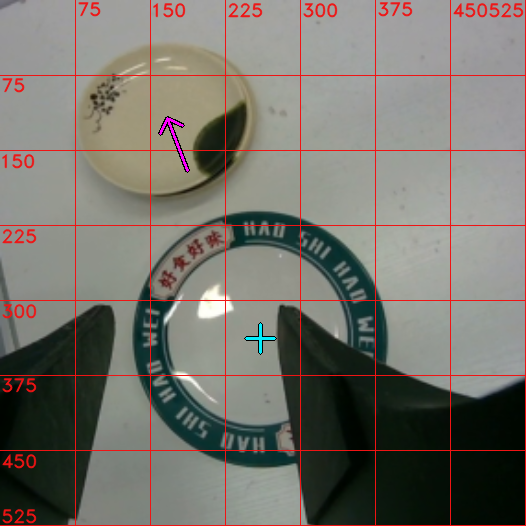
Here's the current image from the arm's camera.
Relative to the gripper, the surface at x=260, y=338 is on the right.
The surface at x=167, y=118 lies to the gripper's left.
